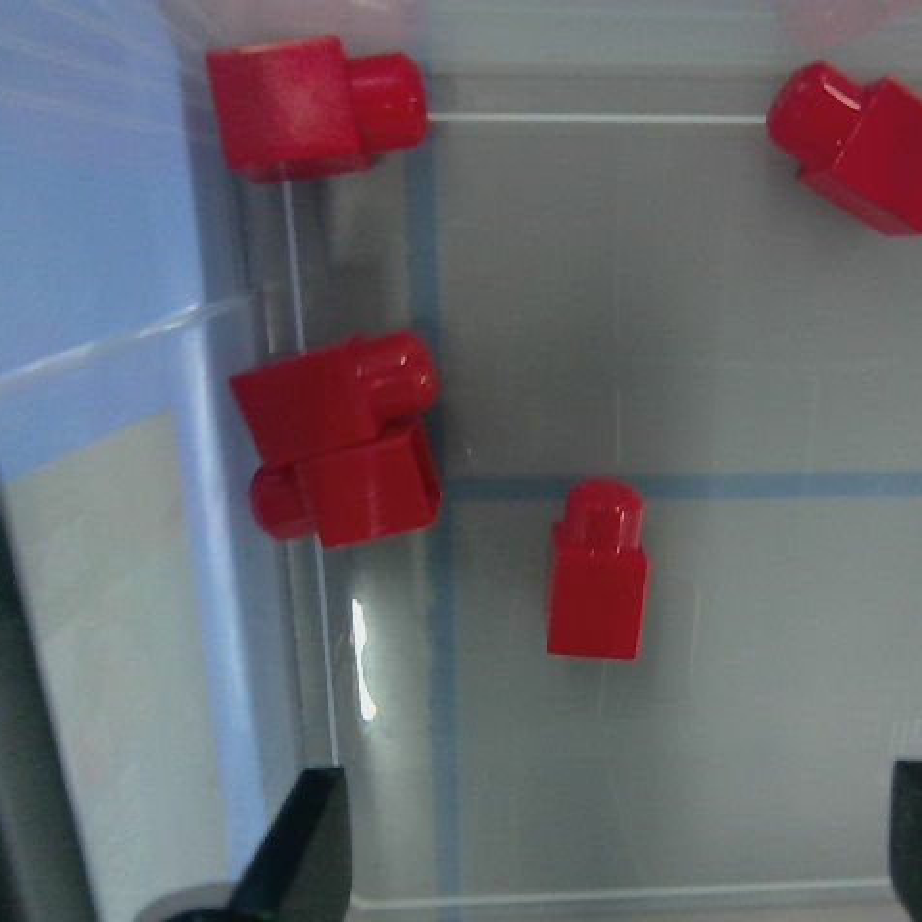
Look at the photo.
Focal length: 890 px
(1) How long is a straight line from the fingertips to the red block at 874,148? (in cm) Number only.
Solution: 20.2
